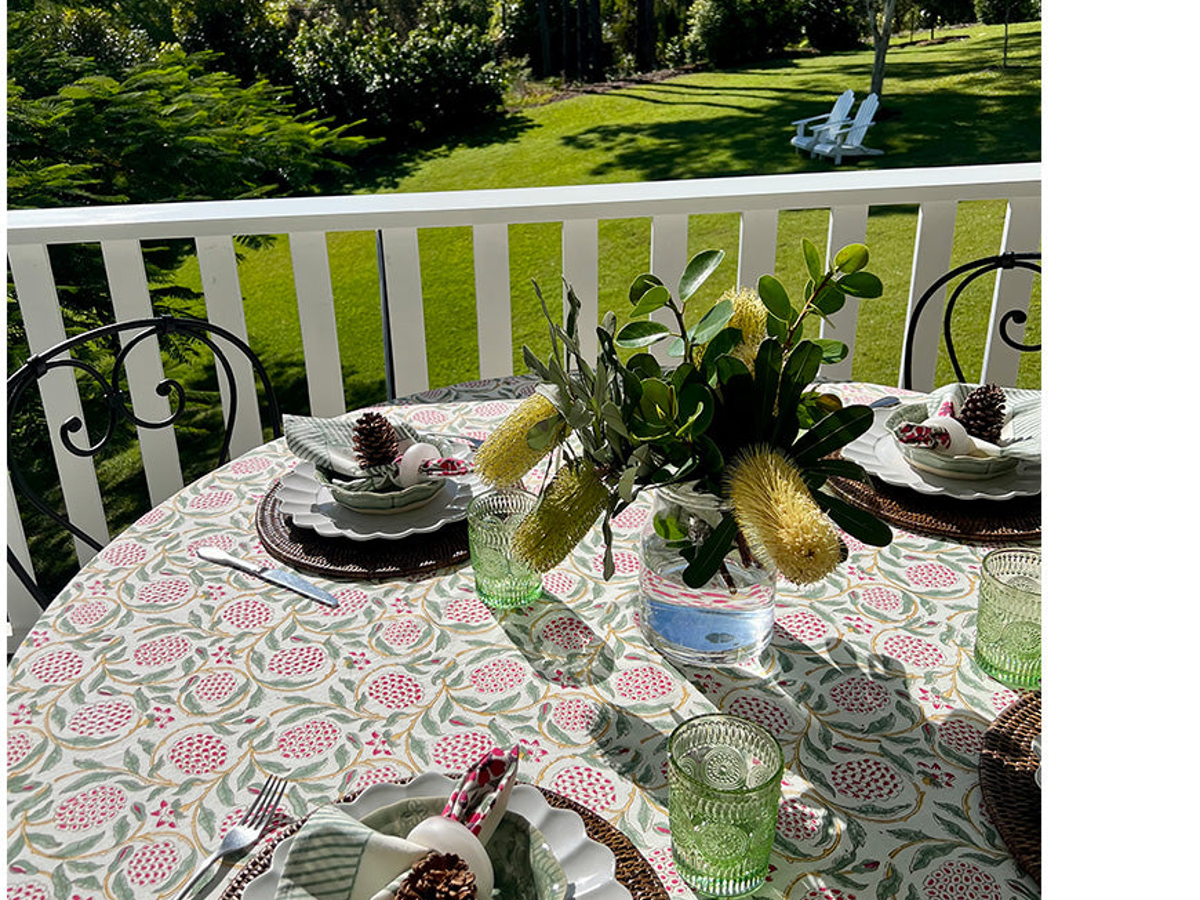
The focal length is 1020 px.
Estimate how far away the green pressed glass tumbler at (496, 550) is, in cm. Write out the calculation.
Opposite edges: (501, 488), (508, 610)
True size ≈ 11.5 cm
Apparent size = √((508 − 501)² + (610 − 488)²) = 122 px
Depth = focal length × true size ÷ apparent size = 1020 × 11.5 ÷ 122 = 96.1 cm
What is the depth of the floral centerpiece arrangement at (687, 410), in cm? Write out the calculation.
Opposite edges: (493, 431), (868, 431)
True size ≈ 27.4 cm
Apparent size = 868 − 493 = 375 px
Depth = focal length × true size ÷ apparent size = 1020 × 27.4 ÷ 375 = 74.5 cm
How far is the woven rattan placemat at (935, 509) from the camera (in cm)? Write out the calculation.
Opposite edges: (832, 488), (1041, 512)
True size ≈ 22.1 cm
Apparent size = √((1041 − 832)² + (512 − 488)²) = 210 px
Depth = focal length × true size ÷ apparent size = 1020 × 22.1 ÷ 210 = 107.3 cm
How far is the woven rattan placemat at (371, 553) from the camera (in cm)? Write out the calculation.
Opposite edges: (256, 515), (469, 558)
True size ≈ 22.5 cm
Apparent size = √((469 − 256)² + (558 − 515)²) = 217 px
Depth = focal length × true size ÷ apparent size = 1020 × 22.5 ÷ 217 = 105.8 cm
